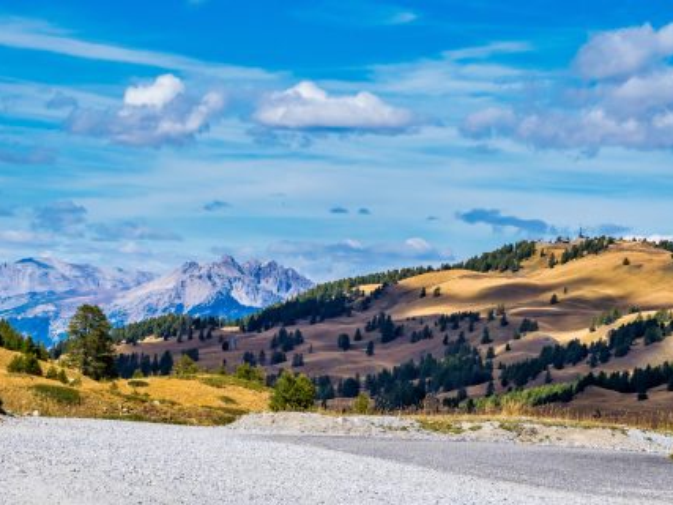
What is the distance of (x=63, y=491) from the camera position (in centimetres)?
2524

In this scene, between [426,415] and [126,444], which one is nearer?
[126,444]

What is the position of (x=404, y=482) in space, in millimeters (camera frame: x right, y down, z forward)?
(2009, 6795, 34291)

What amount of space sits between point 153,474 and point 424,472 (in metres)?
11.4

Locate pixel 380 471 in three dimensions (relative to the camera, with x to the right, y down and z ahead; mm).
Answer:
(1434, 7093, 37611)

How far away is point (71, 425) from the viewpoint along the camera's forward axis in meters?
53.9

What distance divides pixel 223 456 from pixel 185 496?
11847mm

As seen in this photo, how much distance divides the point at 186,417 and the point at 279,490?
46058 millimetres

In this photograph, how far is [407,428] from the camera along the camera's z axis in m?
67.5

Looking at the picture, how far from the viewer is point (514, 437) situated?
216ft

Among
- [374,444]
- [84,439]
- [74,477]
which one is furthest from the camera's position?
[374,444]

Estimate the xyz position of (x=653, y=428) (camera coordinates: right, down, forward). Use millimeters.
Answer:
(21268, 11800, 77508)

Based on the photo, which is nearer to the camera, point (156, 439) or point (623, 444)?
point (156, 439)

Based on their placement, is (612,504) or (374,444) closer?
(612,504)

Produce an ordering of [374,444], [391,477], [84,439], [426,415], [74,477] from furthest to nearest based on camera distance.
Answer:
[426,415] → [374,444] → [84,439] → [391,477] → [74,477]

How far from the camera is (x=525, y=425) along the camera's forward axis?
224ft

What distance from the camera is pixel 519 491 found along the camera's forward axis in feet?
109

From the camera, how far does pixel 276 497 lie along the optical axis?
90.6 feet

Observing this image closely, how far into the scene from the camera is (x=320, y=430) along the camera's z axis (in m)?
66.2

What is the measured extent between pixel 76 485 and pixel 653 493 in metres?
18.1

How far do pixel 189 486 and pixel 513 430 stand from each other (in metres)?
41.4

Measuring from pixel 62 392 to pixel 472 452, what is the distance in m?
31.2

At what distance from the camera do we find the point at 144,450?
38.5 m
